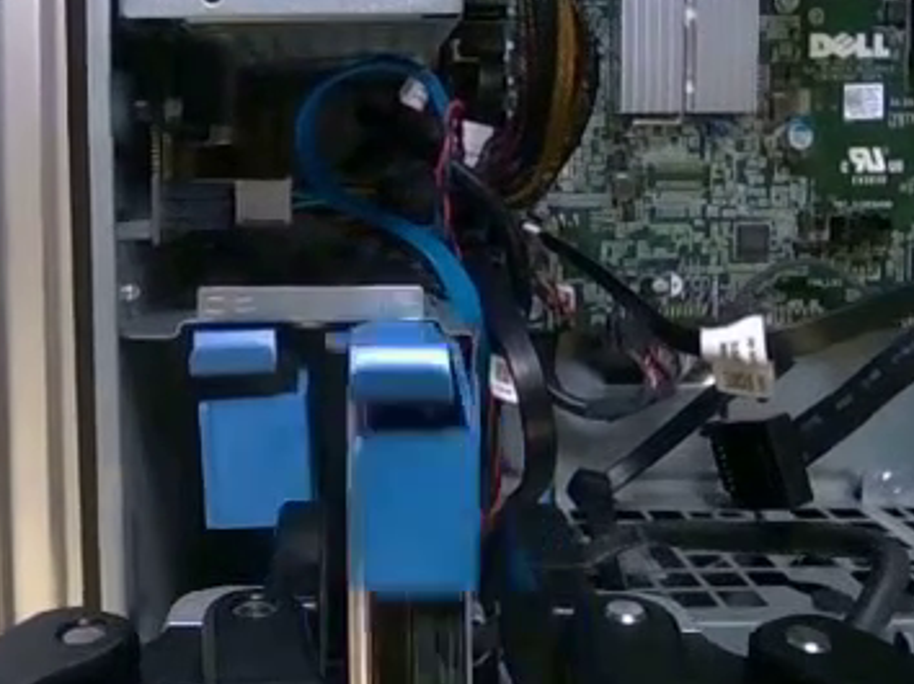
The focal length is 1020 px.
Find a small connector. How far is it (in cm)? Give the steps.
Location: (757, 452)
Opposite edges: (751, 419), (771, 510)
Size in the image = √((771 − 751)² + (510 − 419)²) = 93 px
Actual size ≈ 1.5 cm
Distance from the camera = focal length × actual size / size in the image = 1020 × 1.5 / 93 = 16.5 cm
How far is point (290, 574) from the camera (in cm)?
12.6
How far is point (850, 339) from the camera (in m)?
0.327
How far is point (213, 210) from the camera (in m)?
0.213
